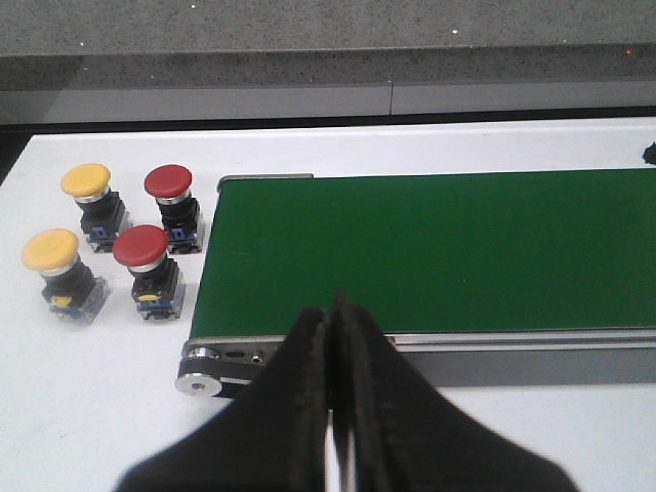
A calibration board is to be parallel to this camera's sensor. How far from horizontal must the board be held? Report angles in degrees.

41°

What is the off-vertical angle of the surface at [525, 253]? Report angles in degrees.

90°

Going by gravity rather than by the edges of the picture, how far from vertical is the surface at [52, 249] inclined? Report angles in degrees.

87°

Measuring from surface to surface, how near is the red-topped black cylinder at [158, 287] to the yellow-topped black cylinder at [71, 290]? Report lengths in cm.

3 cm

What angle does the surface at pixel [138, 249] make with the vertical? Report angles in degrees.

89°

